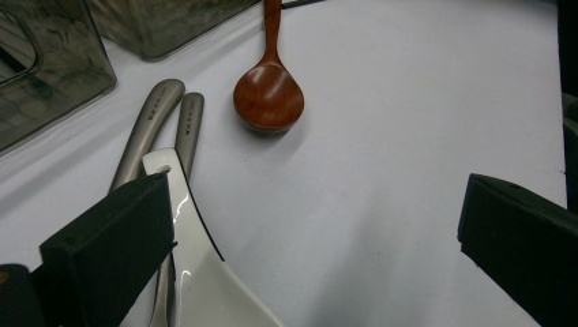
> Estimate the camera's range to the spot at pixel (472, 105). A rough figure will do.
Approximately 22 centimeters.
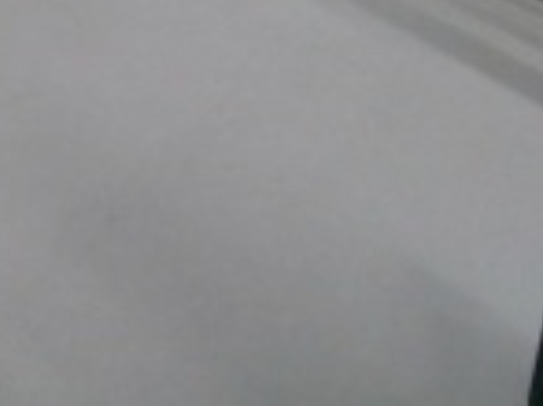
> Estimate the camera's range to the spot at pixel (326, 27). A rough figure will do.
Approximately 19 centimeters.
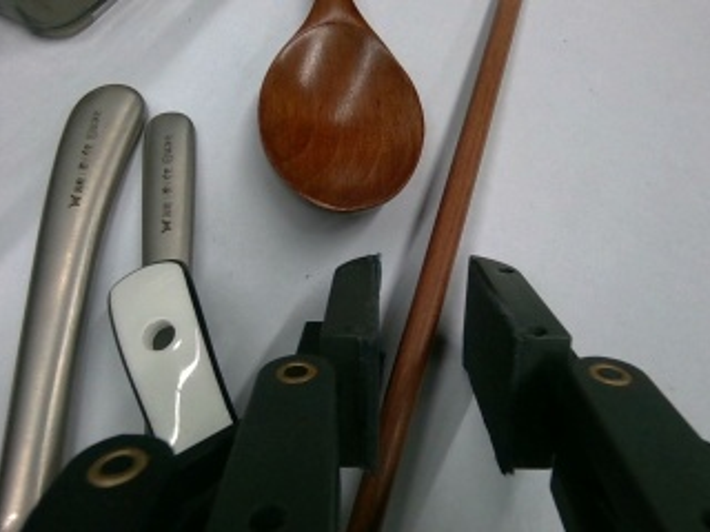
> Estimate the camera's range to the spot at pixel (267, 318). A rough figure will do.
Approximately 11 centimeters.
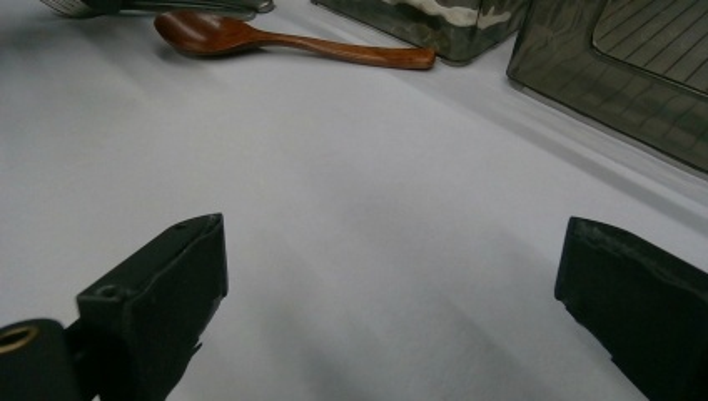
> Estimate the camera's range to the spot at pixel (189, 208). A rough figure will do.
Approximately 16 centimeters.
